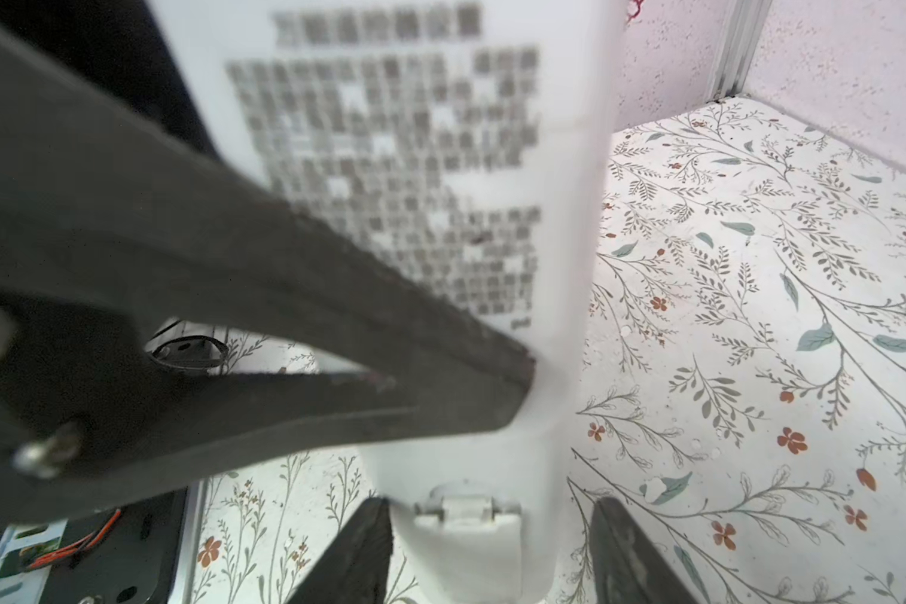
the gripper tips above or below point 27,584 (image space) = above
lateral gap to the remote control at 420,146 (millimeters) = 7 left
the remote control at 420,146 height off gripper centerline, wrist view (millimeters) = 81 up
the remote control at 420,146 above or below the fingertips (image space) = above
